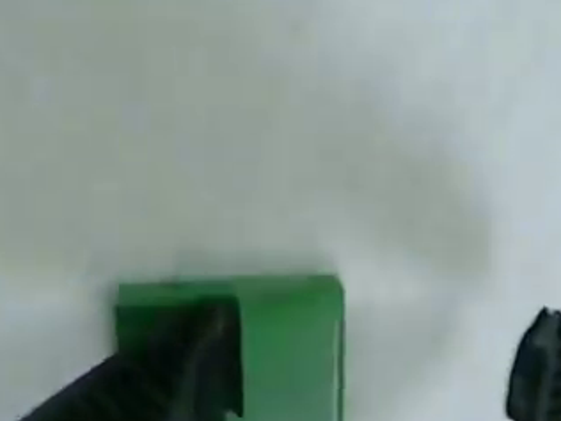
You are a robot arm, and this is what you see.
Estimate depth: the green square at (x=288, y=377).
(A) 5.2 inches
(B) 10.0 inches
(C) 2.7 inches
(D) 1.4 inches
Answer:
(A)
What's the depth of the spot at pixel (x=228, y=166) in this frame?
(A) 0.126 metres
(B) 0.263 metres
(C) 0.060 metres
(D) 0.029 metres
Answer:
(A)
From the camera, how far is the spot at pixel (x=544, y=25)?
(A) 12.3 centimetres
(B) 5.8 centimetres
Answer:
(A)
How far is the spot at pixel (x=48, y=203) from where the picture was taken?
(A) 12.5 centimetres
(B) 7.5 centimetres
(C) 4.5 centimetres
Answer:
(A)
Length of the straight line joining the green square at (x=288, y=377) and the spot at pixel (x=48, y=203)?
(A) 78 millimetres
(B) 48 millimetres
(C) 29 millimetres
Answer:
(B)
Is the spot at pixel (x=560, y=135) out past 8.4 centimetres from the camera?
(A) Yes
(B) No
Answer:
(A)
